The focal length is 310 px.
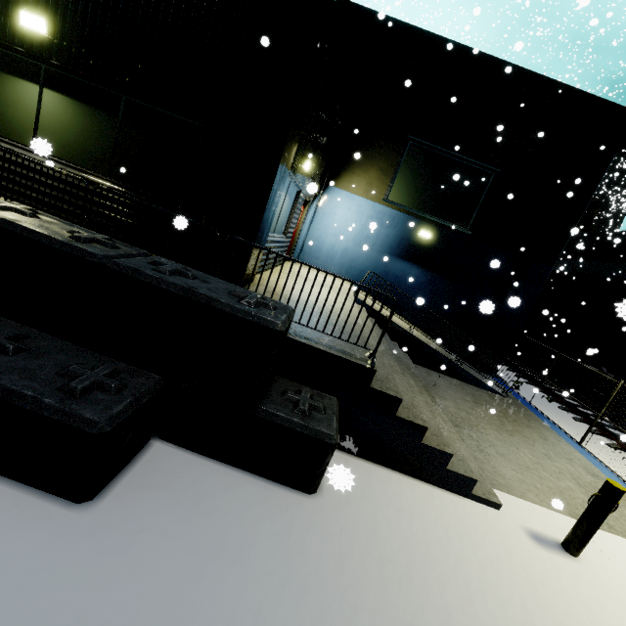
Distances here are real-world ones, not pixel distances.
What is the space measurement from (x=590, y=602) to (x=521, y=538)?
0.78m

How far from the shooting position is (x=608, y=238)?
1622 cm

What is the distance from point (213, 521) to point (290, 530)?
755mm

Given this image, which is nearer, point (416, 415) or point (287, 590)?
point (287, 590)

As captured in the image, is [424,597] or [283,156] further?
[283,156]

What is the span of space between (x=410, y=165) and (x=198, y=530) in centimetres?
1387

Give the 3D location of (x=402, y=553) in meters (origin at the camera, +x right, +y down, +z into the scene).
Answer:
(0.95, 2.56, 3.33)

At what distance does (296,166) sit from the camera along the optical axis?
25.1ft

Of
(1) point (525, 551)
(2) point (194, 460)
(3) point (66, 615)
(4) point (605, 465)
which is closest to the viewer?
(3) point (66, 615)

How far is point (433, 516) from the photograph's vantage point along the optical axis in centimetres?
400

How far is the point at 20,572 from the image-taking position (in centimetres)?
210

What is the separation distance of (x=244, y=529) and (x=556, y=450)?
28.4 ft

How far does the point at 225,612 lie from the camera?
231 cm

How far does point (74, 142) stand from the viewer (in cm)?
572

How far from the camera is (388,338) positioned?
387 inches

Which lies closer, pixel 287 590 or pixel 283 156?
pixel 287 590

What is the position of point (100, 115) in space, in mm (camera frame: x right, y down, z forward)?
(-3797, -3517, 5586)

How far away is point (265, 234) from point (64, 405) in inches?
173

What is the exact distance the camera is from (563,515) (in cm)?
510

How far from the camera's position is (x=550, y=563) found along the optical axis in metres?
3.96

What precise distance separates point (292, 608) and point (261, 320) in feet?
7.96

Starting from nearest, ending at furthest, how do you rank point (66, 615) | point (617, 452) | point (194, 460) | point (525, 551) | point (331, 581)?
point (66, 615)
point (331, 581)
point (194, 460)
point (525, 551)
point (617, 452)

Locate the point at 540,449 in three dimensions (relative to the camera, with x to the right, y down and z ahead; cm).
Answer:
(561, 336, 771)
